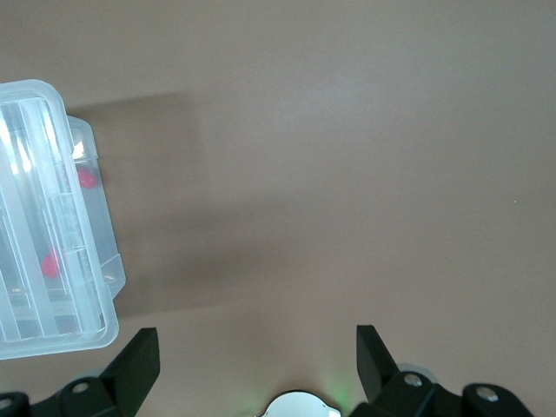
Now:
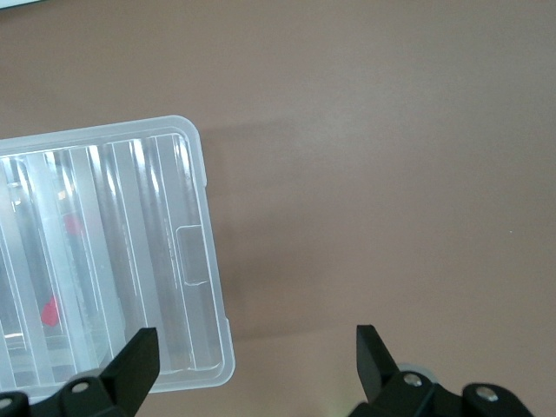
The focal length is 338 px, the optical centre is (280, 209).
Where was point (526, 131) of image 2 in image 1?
[542, 97]
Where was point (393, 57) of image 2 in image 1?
[409, 12]
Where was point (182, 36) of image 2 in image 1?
out of view
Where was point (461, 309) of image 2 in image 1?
[461, 276]
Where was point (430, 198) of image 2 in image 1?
[438, 163]
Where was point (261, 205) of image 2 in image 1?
[267, 163]
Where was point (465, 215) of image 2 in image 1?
[472, 181]
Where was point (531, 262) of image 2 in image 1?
[534, 232]
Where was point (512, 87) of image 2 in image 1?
[532, 48]
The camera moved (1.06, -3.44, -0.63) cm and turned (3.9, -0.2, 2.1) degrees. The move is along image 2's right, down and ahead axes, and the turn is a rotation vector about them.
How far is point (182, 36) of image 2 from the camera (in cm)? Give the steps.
Same point in image 1: out of view, so can't triangulate
Estimated depth ≈ 60.3 cm
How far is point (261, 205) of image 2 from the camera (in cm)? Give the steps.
Same point in image 1: (267, 163)
Lens distortion: small
With the camera's turn undone = (267, 163) rotated by (-3.9, 0.2, -2.1) degrees = (267, 187)
Parallax in y = 187 - 205 = -18 px
Pixels from centre = 187 - 209 = -22 px
Depth = (focal length · move down - pixels from centre · move ahead) / parallax = (338 · (-3.44) - (-22) · (-0.63)) / (-18) = (-1162.72 - 13.86) / (-18) = -1176.58 / (-18) = 65.4 cm
